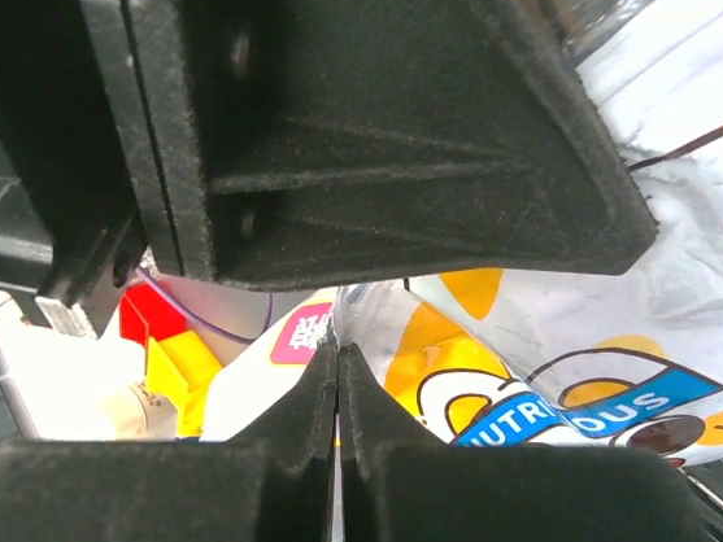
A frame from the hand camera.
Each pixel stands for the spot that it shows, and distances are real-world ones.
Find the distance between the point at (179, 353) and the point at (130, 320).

15.5 cm

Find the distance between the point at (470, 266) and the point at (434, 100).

3.4 cm

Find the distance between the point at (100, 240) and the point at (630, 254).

8.8 cm

